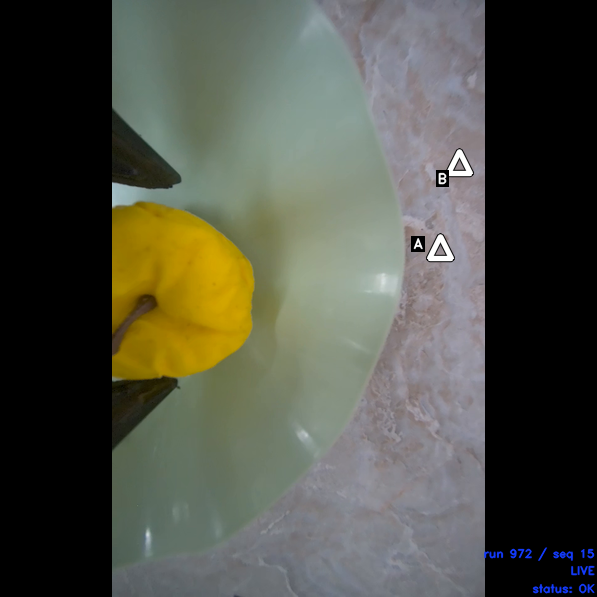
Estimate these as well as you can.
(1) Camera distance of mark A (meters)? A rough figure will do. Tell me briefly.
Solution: About 0.14 metres.
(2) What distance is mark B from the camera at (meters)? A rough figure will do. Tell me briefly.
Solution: It's 0.13 metres away.
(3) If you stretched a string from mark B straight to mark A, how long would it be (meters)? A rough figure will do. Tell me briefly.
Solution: I get 0.05 metres.
